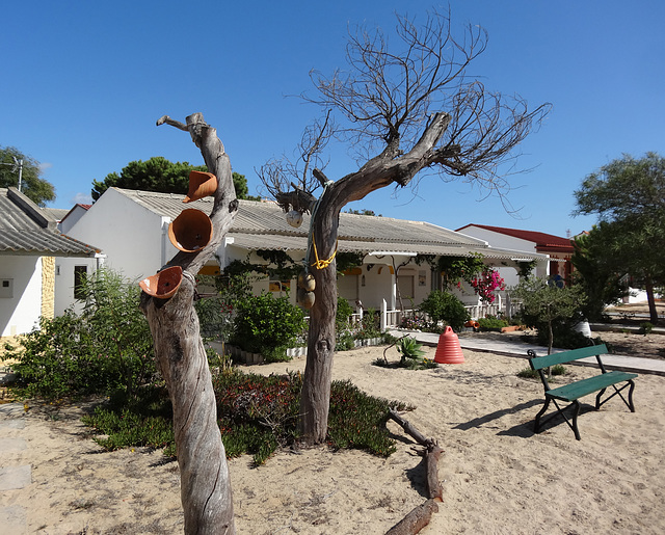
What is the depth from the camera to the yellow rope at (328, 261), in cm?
480.1
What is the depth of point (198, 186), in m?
2.92
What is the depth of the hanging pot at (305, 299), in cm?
459.4
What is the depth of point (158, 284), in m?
2.37
